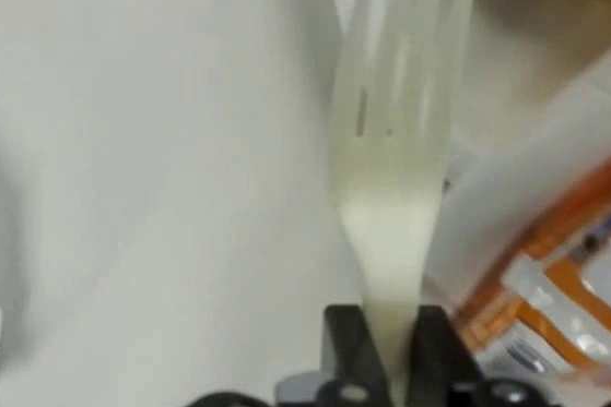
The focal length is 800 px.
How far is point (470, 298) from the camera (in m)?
0.29
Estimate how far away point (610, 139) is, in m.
0.26
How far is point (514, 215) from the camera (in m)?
0.28
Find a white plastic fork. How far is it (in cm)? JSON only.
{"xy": [390, 211], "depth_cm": 16.4}
